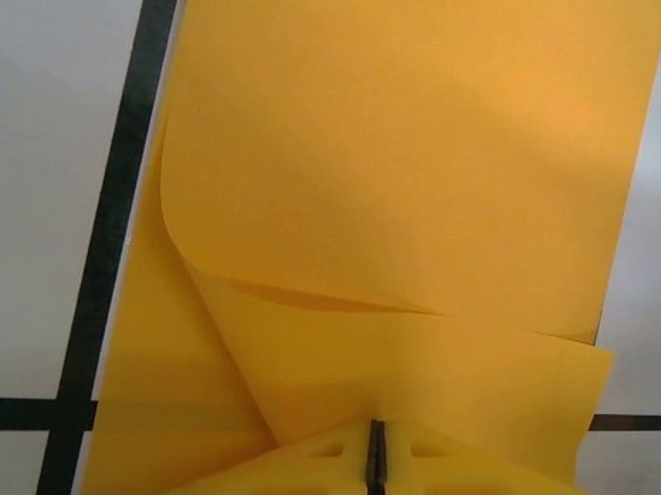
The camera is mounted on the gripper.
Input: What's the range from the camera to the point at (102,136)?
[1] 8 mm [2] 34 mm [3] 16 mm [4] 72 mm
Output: 4
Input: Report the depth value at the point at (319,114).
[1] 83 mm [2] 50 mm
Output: 1
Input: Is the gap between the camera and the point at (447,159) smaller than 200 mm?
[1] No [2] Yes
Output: 2
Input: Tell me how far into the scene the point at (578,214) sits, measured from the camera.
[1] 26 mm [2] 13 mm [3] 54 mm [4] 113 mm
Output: 4
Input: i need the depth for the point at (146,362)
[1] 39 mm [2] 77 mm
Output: 2
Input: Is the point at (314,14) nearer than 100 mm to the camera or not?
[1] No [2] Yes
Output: 2
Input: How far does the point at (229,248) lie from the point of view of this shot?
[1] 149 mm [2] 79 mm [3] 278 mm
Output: 2
